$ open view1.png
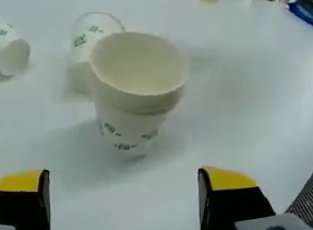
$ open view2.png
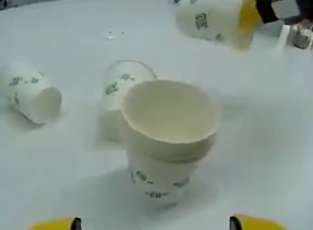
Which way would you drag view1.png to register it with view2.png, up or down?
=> down
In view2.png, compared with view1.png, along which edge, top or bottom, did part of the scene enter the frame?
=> top
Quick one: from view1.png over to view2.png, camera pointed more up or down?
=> up
